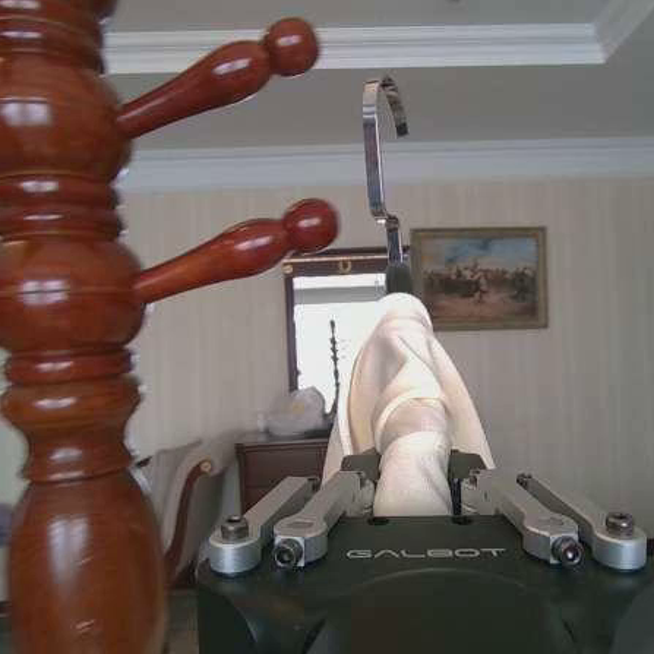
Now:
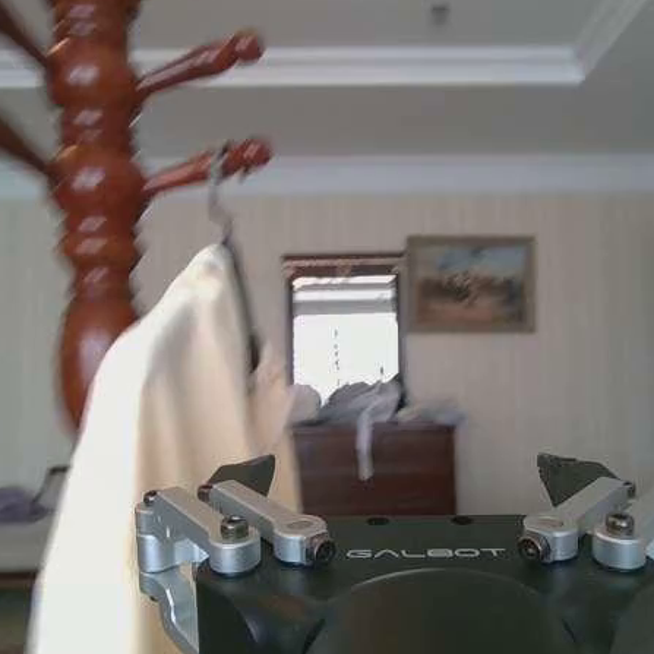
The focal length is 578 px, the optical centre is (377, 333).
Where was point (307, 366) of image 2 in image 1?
[308, 365]
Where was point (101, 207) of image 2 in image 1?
[66, 339]
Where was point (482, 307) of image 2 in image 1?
[491, 303]
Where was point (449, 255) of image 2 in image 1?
[457, 247]
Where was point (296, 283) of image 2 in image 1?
[295, 281]
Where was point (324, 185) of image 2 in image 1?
[322, 175]
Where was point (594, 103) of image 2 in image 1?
[614, 84]
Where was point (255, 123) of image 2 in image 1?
[248, 112]
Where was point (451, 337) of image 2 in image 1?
[460, 335]
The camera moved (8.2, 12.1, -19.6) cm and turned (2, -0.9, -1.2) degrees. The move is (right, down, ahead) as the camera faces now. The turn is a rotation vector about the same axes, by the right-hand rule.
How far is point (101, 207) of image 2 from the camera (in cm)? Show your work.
Match in image 1: (66, 339)
Lens distortion: small
With the camera's turn undone = (66, 339) rotated by (-2, 0.9, 1.2) degrees = (77, 353)
Parallax in y = 353 - 207 = 146 px
Pixels from centre = 353 - 333 = 20 px
Depth = (focal length * move down - pixels from centre * move ahead) / parallax = (578 * 12.1 - 20 * (-19.6)) / 146 = (6993.8 - (-392)) / 146 = 7385.8 / 146 = 50.6 cm
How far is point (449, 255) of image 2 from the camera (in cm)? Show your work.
Match in image 1: (457, 247)
Lens distortion: small
With the camera's turn undone = (457, 247) rotated by (-2, 0.9, 1.2) degrees = (467, 269)
Parallax in x = 467 - 449 = 18 px
Pixels from centre = 467 - 377 = 90 px
Depth = (focal length * move right - pixels from centre * move ahead) / parallax = (578 * 8.2 - 90 * (-19.6)) / 18 = (4739.6 - (-1764)) / 18 = 6503.6 / 18 = 361.3 cm
